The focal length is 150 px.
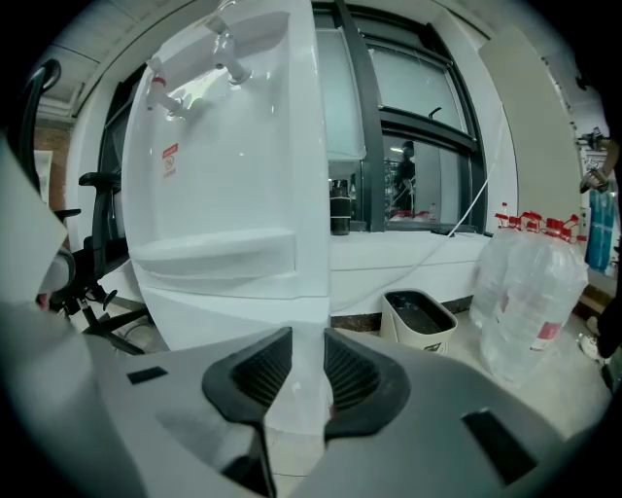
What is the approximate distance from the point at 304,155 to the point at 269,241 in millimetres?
69

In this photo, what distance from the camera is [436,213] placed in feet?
3.504

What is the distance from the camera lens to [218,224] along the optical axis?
140 mm

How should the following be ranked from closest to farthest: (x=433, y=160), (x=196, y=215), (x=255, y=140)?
(x=255, y=140) → (x=196, y=215) → (x=433, y=160)

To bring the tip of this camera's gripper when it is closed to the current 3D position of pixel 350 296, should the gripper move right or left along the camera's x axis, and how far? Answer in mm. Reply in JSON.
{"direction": "right", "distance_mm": 145}

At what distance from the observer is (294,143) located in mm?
94

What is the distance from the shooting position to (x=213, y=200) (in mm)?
135

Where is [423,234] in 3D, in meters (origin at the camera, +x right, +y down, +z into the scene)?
(0.551, -0.091, 0.620)

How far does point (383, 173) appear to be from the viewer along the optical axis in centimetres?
62.1

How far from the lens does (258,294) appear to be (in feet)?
0.412

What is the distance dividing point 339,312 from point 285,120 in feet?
1.817

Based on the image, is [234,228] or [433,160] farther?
[433,160]

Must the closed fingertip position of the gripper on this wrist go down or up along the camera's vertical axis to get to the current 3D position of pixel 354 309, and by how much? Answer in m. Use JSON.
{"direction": "down", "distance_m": 0.158}

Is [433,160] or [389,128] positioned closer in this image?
[389,128]

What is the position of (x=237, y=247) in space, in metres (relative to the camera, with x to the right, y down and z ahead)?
(-0.054, -0.004, 0.101)

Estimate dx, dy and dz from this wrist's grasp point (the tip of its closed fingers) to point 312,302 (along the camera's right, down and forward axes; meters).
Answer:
(0.008, -0.011, 0.014)

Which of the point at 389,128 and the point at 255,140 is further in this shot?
the point at 389,128

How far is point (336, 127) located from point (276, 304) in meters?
0.914

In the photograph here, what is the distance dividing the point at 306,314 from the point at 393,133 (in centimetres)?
112.0

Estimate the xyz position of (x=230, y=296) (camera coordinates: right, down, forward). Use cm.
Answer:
(-7.6, 4.0, 12.5)

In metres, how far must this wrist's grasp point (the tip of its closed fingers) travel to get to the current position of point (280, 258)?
0.052

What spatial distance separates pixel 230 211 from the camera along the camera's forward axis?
13.7cm

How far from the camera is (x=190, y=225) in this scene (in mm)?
143

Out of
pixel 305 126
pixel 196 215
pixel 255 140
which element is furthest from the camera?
pixel 196 215

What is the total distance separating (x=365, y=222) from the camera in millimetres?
726

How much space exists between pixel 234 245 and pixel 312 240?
0.193 ft

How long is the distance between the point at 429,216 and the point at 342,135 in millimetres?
1046
